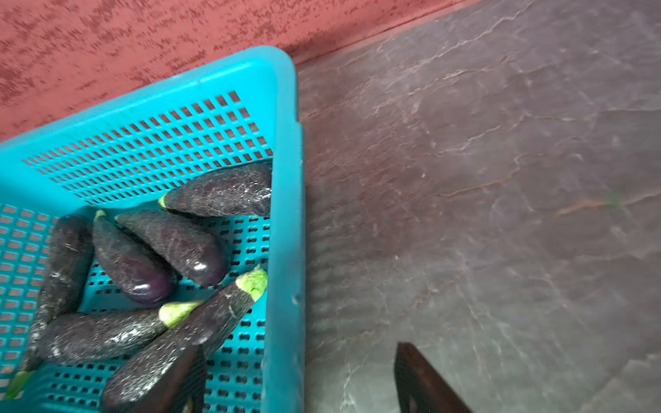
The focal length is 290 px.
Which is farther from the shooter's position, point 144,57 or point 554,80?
point 144,57

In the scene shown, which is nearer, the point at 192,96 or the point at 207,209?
the point at 192,96

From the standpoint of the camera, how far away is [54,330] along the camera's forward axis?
0.780 feet

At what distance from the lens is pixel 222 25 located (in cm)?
27.8

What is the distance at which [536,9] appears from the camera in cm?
25.1

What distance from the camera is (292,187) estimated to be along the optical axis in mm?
139

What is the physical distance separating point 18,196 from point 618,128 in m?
0.512

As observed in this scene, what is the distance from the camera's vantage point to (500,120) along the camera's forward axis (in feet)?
0.749

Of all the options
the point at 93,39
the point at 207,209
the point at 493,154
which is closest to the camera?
the point at 493,154

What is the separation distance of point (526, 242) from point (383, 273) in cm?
9.0

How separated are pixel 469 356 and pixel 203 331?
17.5 cm

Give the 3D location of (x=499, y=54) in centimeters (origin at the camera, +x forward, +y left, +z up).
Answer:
(24.6, -13.3, 11.4)

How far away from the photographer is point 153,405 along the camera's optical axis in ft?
0.222

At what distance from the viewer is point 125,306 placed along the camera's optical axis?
0.893 ft

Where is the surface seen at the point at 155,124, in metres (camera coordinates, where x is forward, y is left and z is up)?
(0.217, 0.140, 0.060)

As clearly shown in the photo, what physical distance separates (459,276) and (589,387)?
0.074 metres

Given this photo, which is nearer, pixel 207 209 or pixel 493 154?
pixel 493 154

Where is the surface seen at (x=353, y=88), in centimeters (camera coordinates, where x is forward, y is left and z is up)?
(27.7, -2.0, 10.4)

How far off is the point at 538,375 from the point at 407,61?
0.761 ft

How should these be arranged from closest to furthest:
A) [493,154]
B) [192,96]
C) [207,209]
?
[192,96] → [493,154] → [207,209]

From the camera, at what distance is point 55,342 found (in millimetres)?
234

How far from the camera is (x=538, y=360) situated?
0.586 feet

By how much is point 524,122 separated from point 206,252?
251mm
